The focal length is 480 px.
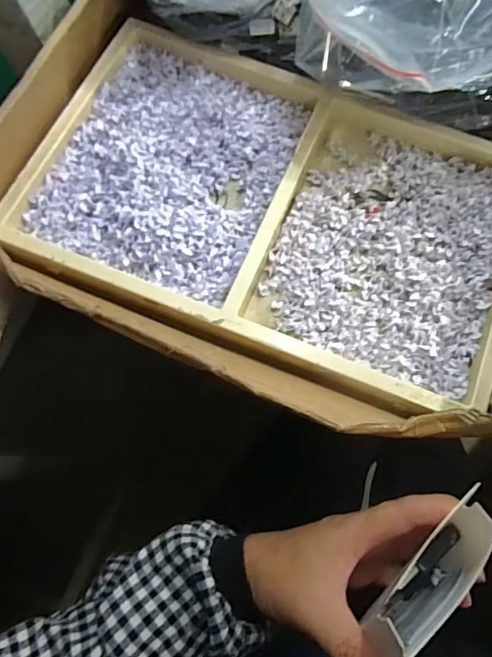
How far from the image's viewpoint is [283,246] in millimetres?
317

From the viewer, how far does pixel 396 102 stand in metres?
0.309

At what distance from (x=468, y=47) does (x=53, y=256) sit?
26.8cm

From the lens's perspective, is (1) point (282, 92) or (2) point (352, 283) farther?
(1) point (282, 92)

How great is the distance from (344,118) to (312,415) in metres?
0.226

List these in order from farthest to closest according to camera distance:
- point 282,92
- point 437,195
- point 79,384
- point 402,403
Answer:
point 79,384 > point 282,92 > point 437,195 > point 402,403

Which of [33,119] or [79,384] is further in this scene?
[79,384]

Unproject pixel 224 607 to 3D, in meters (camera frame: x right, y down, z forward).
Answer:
(-0.011, 0.156, 0.278)

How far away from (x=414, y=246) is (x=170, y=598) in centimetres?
26.4

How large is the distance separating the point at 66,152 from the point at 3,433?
326 millimetres

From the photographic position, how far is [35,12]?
31.1 centimetres

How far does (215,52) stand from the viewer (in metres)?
0.350

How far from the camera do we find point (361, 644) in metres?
0.231

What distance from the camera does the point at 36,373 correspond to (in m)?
0.550

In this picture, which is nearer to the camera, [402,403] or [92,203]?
[402,403]

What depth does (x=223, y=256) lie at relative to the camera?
1.038ft

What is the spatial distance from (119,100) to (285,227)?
0.150 metres

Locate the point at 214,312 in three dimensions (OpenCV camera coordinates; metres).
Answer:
(-0.018, -0.010, 0.292)

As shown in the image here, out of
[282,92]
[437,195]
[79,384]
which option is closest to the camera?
[437,195]

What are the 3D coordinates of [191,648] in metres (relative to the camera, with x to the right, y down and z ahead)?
(-0.030, 0.183, 0.288)

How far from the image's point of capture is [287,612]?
258 mm

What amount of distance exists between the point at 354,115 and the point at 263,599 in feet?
1.081

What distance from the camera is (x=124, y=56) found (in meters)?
0.357
